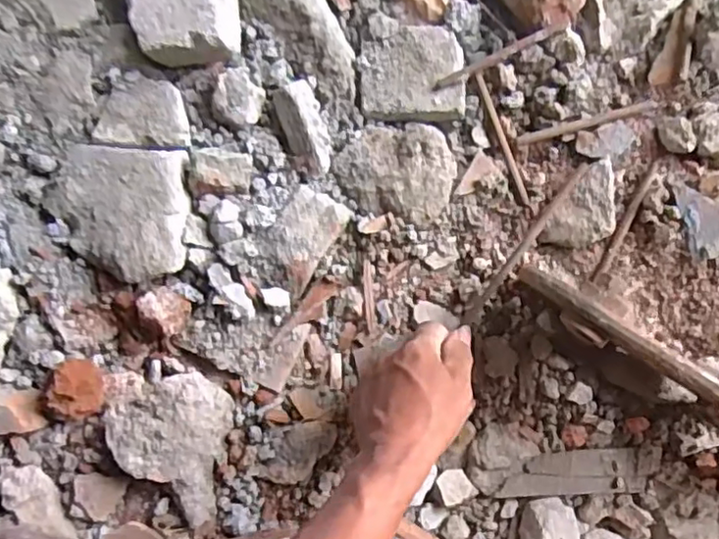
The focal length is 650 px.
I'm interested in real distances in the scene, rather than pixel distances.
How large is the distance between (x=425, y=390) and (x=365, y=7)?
315 millimetres

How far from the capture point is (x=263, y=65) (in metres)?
0.537

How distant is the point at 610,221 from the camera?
510 millimetres

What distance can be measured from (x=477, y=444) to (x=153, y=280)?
288 mm

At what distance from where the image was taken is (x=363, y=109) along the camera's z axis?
21.02 inches

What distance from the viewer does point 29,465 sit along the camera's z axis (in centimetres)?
50.6

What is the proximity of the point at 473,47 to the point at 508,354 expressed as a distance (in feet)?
0.829

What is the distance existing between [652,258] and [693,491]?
0.650 ft

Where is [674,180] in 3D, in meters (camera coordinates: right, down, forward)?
(0.256, -0.070, 0.516)

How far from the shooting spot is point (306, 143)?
529 millimetres

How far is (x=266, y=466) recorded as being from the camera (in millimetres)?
509

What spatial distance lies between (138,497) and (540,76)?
468mm

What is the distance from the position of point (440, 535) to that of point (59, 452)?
31.2 centimetres

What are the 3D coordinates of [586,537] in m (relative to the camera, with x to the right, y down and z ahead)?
(0.191, 0.226, 0.507)

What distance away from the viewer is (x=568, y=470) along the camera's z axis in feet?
1.652

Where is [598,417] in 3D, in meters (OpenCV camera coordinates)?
(0.195, 0.121, 0.500)

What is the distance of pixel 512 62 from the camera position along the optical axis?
52.8 centimetres

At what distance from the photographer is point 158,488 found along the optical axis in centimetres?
50.9
